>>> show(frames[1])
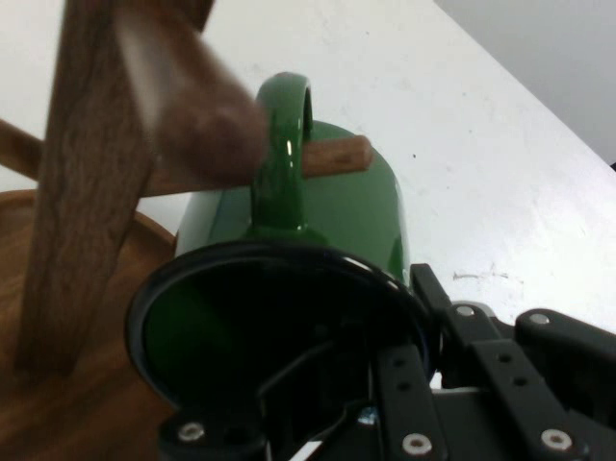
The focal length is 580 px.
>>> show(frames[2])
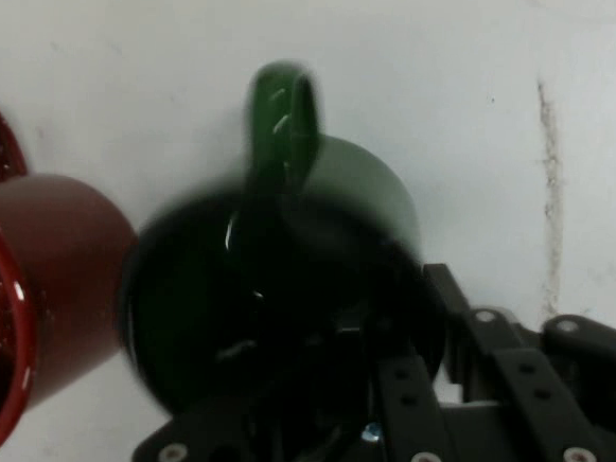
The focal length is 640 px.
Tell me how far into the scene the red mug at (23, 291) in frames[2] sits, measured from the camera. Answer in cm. Its depth is about 18.3 cm.
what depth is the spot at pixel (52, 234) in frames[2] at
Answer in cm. Roughly 21.3 cm.
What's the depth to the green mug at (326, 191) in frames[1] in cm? Close to 16.5 cm.
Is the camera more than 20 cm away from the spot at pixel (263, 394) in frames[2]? no
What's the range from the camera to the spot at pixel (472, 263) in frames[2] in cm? Roughly 24.3 cm.
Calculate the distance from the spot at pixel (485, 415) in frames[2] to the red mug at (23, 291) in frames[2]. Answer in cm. The distance is about 13.2 cm.
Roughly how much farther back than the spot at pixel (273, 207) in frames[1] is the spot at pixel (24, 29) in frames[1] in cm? I'd say 17.3 cm.
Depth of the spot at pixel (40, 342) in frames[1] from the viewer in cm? Depth: 21.6 cm.
